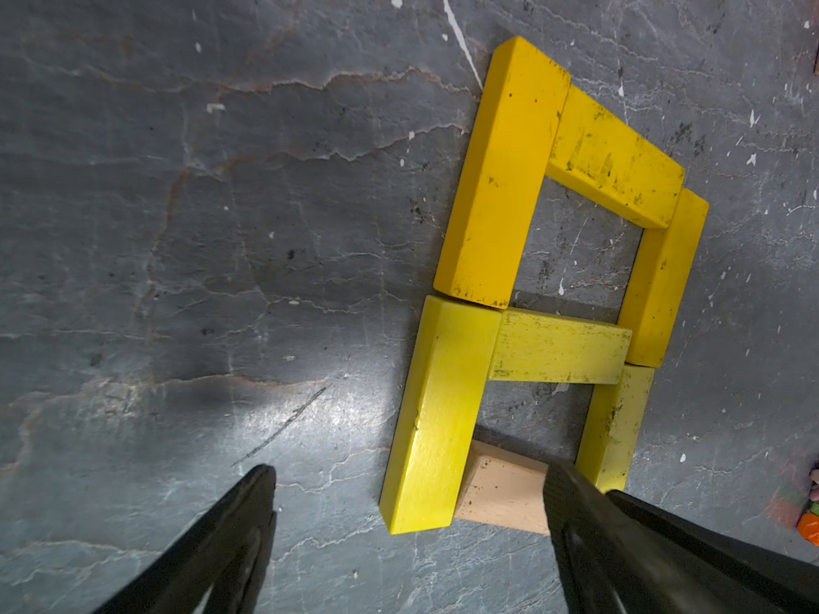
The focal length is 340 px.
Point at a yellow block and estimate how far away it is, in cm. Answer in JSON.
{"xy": [527, 84], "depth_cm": 12.5}
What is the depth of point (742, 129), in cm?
21.7
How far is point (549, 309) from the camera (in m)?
0.17
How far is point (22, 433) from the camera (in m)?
0.10
